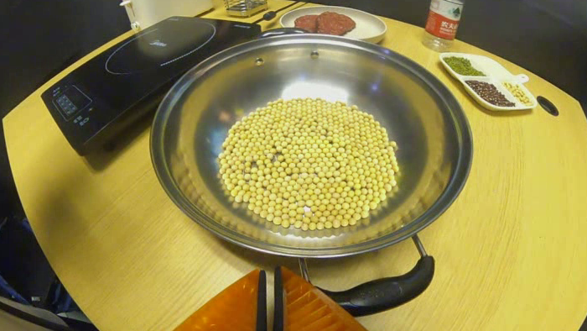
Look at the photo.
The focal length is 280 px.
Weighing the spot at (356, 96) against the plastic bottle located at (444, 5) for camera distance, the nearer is the spot at (356, 96).
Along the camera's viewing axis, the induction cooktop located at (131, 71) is 30 cm out.
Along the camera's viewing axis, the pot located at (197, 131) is 24 cm out.
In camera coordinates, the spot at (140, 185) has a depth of 24 cm.
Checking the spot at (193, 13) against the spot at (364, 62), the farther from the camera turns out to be the spot at (193, 13).
